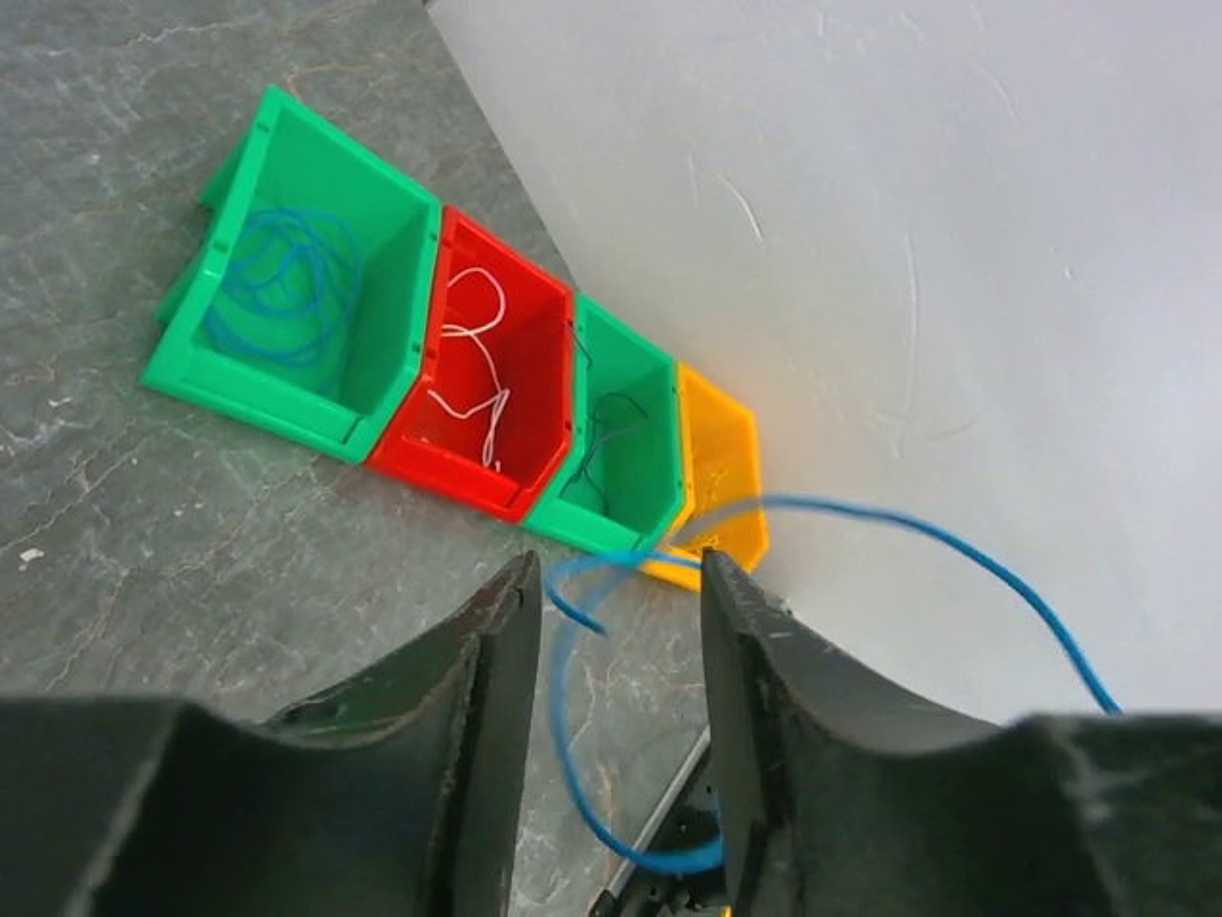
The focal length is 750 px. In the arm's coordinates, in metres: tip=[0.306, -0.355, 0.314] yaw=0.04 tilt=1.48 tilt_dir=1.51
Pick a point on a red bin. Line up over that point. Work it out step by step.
Red bin: at (478, 434)
Going straight down, the gripper lands at: (118, 762)
Offset right in the picture ≈ 0.159 m
Offset up in the picture ≈ 0.247 m
Picture right, in the arm's axes = (cos(yaw), sin(yaw)) = (cos(0.04), sin(0.04)) = (0.999, 0.040)
Picture up, in the arm's axes = (-sin(yaw), cos(yaw)) = (-0.040, 0.999)
Move = offset right · picture right + offset up · picture up = 0.159 · (0.999, 0.040) + 0.247 · (-0.040, 0.999) = (0.149, 0.253) m
Target = tip + move = (0.306, -0.355) + (0.149, 0.253) = (0.455, -0.102) m
Length of the move = √(0.149² + 0.253²) = 0.294 m
Lined up before moving (within 0.02 m)? 0.294 ≥ 0.02, so no
